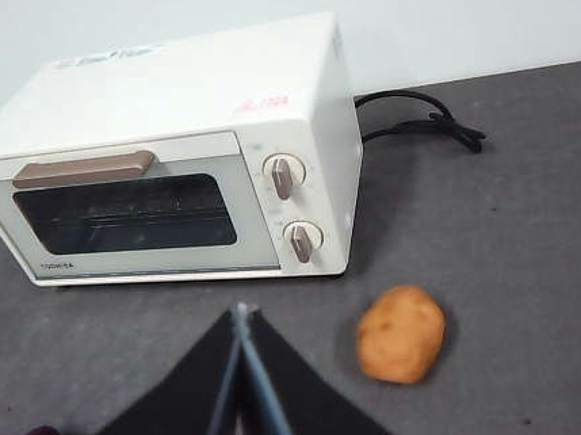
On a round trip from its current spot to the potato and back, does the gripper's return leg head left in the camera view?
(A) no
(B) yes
B
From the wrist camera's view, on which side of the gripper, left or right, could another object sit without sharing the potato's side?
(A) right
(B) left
B
